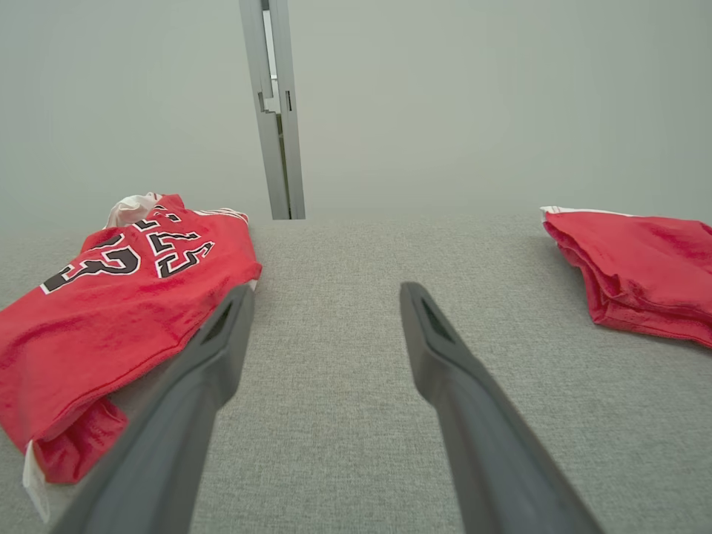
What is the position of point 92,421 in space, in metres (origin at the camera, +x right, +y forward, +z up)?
(-0.157, 0.200, -0.093)

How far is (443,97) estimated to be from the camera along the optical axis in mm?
691

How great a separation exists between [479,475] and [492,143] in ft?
2.501

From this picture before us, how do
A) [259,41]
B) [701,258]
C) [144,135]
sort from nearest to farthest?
[701,258] → [259,41] → [144,135]

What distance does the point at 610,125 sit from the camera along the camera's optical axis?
2.362ft

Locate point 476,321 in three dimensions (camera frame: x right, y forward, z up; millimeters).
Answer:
(93, 299, -42)

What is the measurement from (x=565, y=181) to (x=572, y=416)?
2.176 ft

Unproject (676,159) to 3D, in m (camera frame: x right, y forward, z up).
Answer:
(0.609, 0.750, 0.204)

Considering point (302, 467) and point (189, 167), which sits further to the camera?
point (189, 167)

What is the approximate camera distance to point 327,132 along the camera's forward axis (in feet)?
2.363

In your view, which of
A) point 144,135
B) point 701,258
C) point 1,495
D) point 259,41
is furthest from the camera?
point 144,135

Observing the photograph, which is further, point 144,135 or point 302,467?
point 144,135

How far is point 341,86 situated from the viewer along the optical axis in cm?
67.8

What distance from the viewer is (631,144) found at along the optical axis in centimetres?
73.7

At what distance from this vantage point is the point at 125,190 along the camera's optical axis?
0.777m

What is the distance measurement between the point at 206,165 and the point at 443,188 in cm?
49.9

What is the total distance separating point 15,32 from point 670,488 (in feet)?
3.538

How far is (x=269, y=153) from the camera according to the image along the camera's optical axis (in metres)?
0.743

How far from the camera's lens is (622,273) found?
11.39 inches

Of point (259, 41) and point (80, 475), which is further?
point (259, 41)

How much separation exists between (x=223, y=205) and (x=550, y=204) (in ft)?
2.272

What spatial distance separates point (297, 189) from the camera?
78.2 centimetres

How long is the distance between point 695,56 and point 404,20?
1.647 feet
